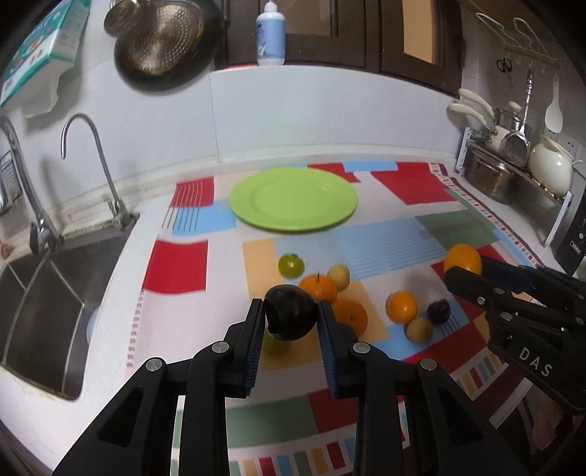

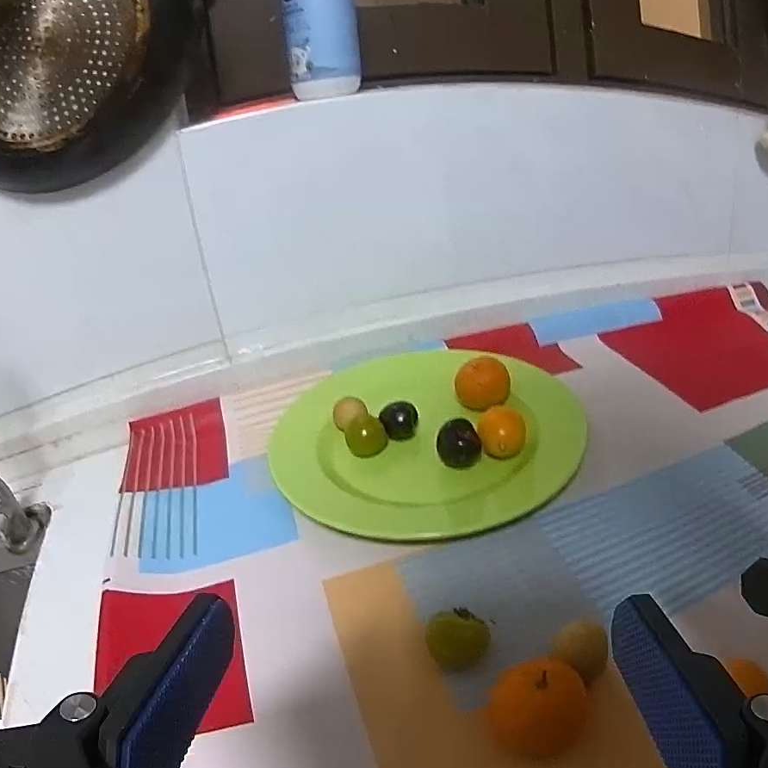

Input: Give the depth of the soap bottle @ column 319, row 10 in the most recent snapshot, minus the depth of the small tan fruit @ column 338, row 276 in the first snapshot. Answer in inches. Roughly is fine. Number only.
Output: 3
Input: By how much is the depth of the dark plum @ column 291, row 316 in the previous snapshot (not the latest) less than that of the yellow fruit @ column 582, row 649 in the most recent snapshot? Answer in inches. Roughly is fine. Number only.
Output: 4
